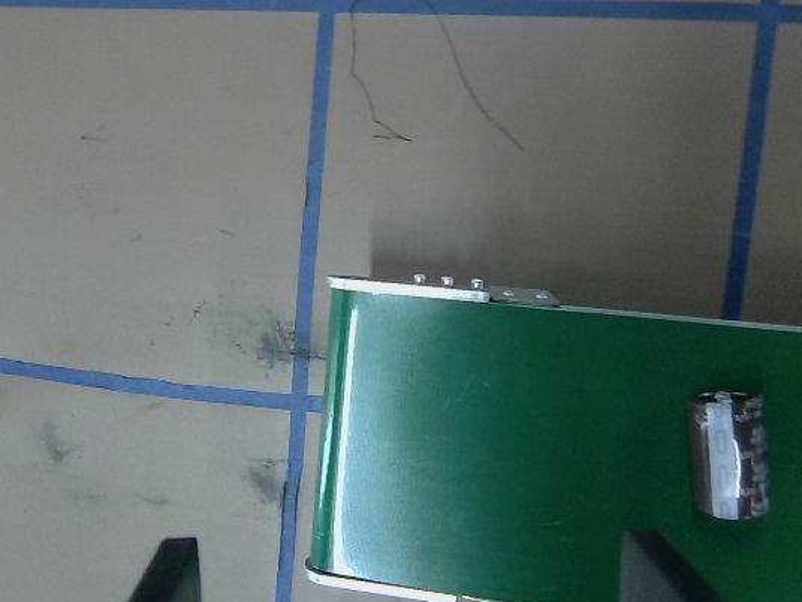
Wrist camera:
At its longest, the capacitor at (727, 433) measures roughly 6 cm.
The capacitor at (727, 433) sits 32 cm from the camera.
